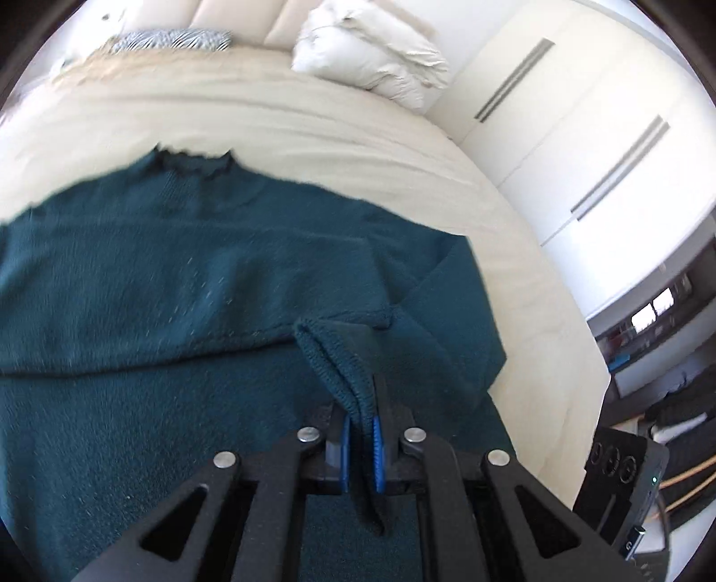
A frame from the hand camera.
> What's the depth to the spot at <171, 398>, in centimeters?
It's roughly 12.6cm from the lens.
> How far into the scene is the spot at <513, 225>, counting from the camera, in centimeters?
71.3cm, roughly.
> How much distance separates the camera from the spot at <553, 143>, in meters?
Depth: 1.106m.
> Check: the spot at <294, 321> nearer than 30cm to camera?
Yep.
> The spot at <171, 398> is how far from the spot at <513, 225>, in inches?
Just about 34.6in.
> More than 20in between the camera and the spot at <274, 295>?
Nope.
